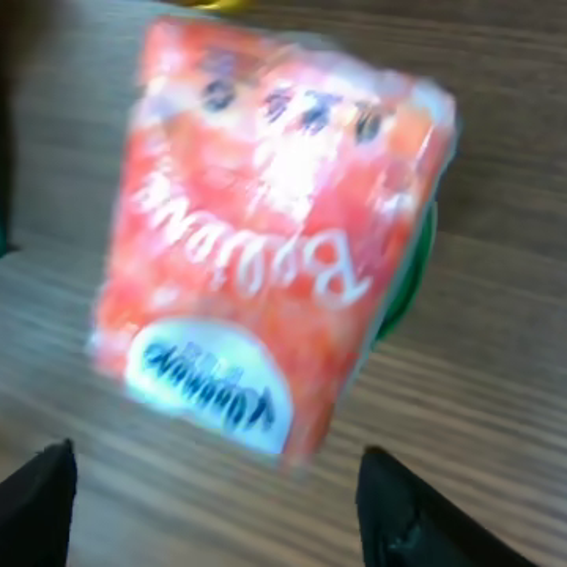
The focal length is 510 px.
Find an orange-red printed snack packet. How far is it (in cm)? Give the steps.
Position in the image: (266, 251)
Endpoints: (220, 431), (311, 47)
Size in the image = √((311 − 220)² + (431 − 47)²) = 395 px
Actual size ≈ 7.3 cm
Depth = focal length × actual size / size in the image = 510 × 7.3 / 395 = 9.4 cm
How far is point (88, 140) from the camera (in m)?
0.224
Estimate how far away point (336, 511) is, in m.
0.228
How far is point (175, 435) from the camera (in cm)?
25.2
